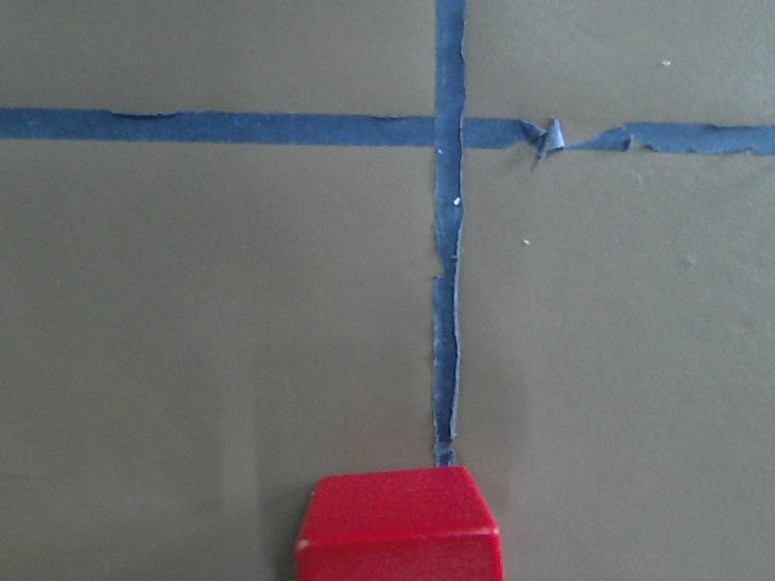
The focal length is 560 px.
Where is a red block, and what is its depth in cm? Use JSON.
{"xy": [407, 525], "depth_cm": 14.4}
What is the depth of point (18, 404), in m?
0.18
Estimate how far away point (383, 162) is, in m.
0.18
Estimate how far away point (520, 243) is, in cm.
18.7
